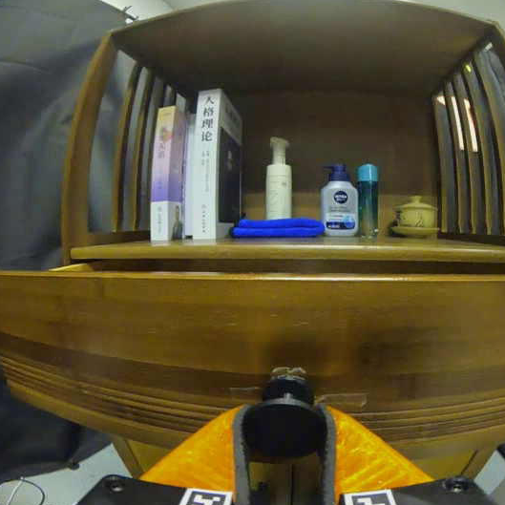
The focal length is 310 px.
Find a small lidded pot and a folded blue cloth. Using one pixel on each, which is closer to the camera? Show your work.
Small lidded pot: pixel (414, 214), depth ~ 50.9 cm
Folded blue cloth: pixel (277, 231), depth ~ 45.8 cm
Comparison: 45.8 < 50.9
Answer: folded blue cloth
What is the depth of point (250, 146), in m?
0.594
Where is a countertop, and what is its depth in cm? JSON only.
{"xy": [437, 253], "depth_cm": 26.7}
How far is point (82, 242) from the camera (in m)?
0.321
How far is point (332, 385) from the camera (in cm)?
16.3
